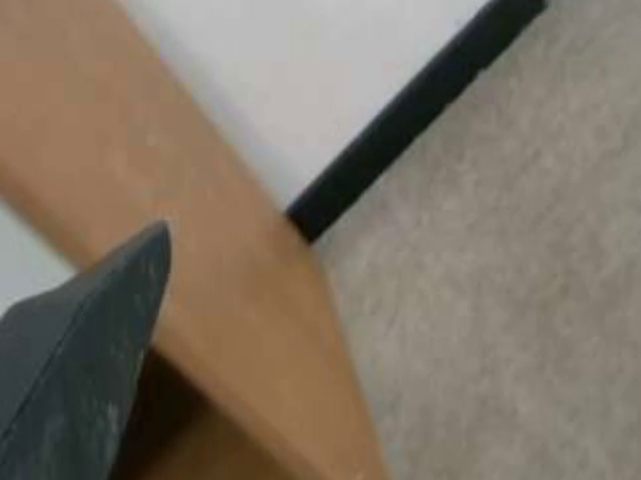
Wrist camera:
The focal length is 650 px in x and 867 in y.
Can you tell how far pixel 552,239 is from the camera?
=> About 603 mm.
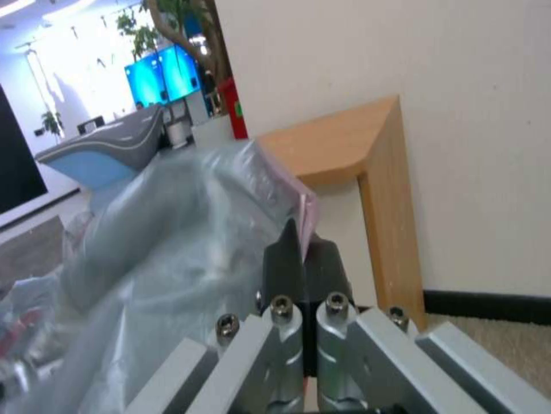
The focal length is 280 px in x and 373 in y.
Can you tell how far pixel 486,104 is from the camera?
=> About 549 mm.
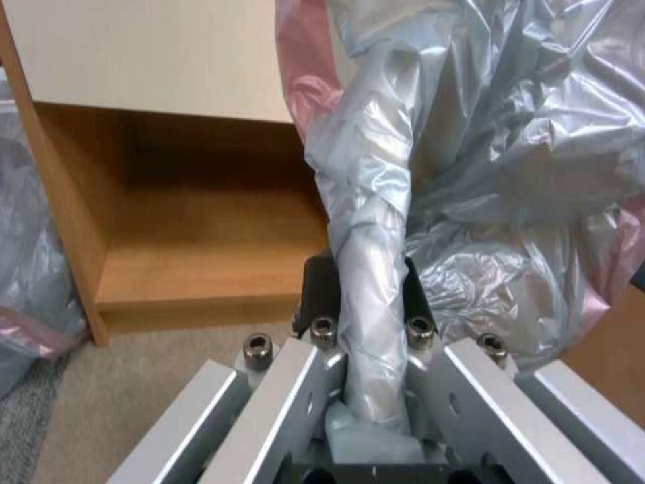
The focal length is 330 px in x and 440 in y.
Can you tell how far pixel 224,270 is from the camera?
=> About 489 mm.
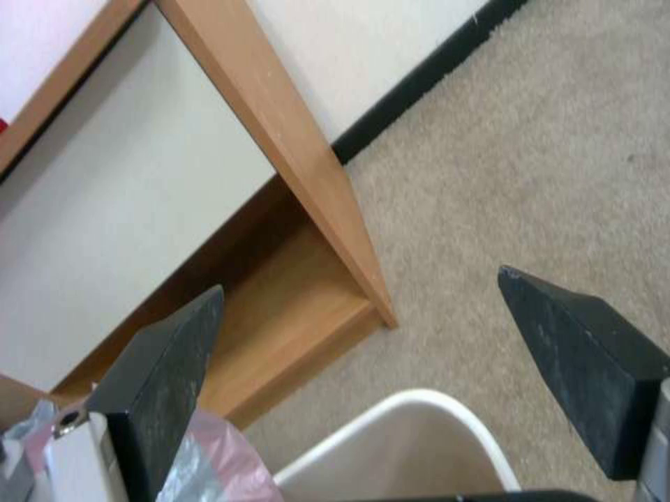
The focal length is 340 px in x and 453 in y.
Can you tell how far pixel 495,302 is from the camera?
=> About 462 mm.
